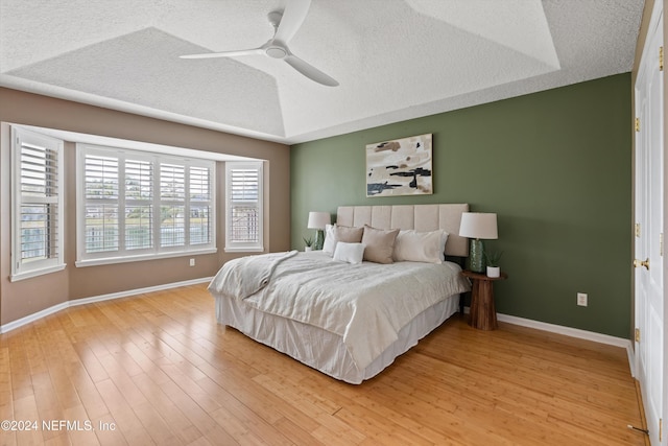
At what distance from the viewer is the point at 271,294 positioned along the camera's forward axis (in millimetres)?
2689

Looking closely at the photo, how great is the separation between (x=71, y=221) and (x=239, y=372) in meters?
3.55

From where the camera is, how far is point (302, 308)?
241cm

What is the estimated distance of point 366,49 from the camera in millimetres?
3096

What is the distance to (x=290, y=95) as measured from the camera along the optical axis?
164 inches

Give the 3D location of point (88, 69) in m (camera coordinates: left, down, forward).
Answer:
(2.53, -1.58, 3.06)

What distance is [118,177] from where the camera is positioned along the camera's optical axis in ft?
14.6

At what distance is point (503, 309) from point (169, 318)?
398 centimetres

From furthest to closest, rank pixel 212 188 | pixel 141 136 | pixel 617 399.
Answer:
pixel 212 188, pixel 141 136, pixel 617 399

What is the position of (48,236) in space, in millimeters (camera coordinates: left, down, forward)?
(3646, 173, 3795)

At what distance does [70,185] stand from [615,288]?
6524mm

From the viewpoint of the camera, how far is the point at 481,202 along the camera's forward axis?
364cm

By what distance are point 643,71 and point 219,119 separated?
14.8ft

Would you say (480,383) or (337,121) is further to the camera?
(337,121)

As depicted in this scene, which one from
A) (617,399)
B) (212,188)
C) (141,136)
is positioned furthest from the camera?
(212,188)

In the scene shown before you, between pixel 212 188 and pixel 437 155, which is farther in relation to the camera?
pixel 212 188

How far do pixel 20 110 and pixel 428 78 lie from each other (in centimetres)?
447

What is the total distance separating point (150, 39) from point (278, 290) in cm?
276

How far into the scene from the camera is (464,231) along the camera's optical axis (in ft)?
10.7

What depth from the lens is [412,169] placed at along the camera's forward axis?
4184 mm

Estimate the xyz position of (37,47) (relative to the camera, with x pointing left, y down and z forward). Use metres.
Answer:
(2.68, -1.58, 2.68)

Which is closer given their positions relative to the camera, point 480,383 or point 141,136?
point 480,383

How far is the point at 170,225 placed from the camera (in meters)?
5.02
